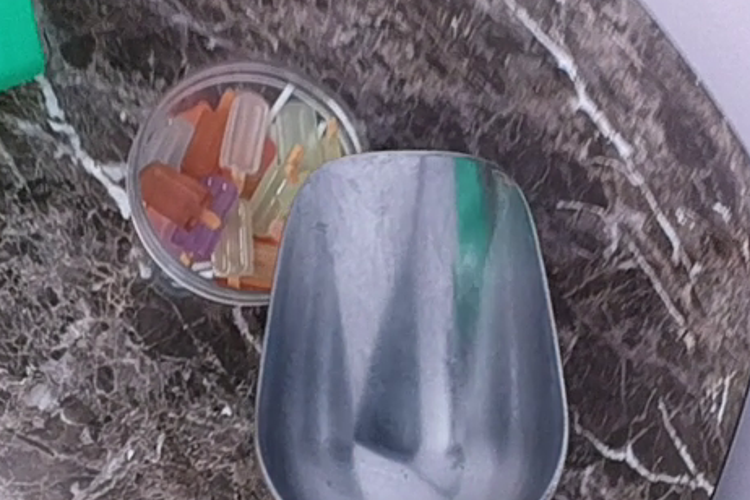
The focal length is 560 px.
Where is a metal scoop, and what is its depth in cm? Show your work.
Position in the image: (414, 418)
Edge pixels: (257, 427), (567, 427)
Apparent span = 567 - 257 = 310 px
Physical span ≈ 5.7 cm
Depth = focal length · physical span / apparent span = 560 · 5.7 / 310 = 10.3 cm
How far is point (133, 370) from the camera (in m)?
0.204
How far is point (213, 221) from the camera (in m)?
0.173
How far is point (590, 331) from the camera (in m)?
0.323
